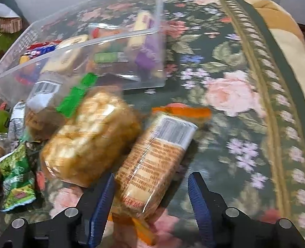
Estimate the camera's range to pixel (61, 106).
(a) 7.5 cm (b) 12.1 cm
(b)

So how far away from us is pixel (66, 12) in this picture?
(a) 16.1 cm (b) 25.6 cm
(b)

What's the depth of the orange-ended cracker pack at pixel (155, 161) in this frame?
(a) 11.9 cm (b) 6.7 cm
(a)

